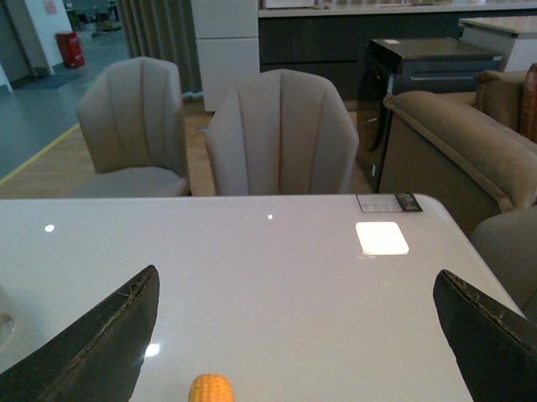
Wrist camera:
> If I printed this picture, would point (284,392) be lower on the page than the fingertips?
yes
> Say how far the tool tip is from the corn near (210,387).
329 mm
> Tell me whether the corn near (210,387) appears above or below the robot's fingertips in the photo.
below
